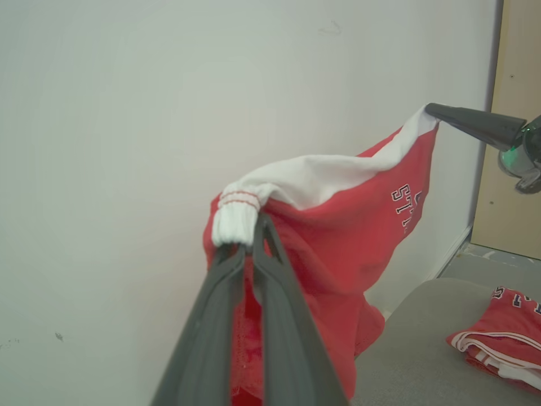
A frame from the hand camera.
1. Quick one: depth of the plain white wall at (x=53, y=168), in inches?
8.8
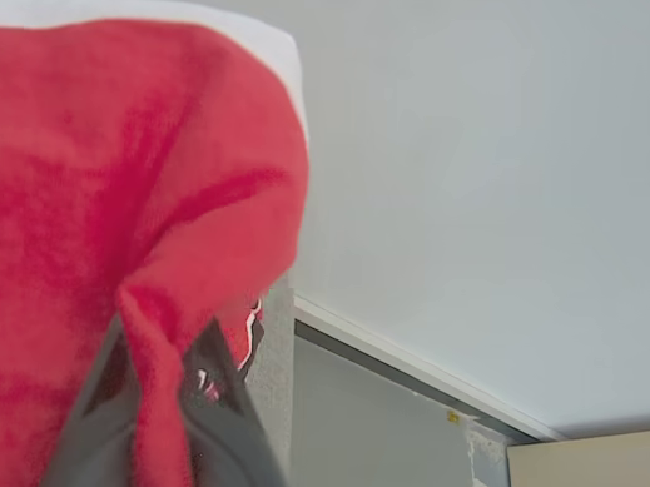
2. Quick one: depth of point (x=546, y=185), in inches?
20.0
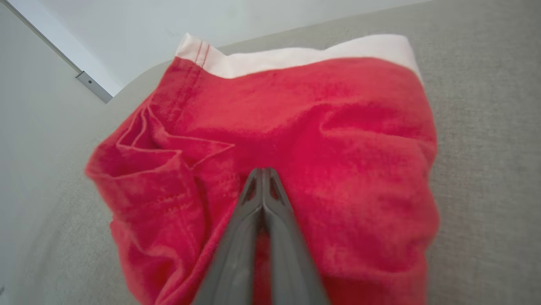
3. Quick one: depth of point (x=475, y=44), in inches?
4.9
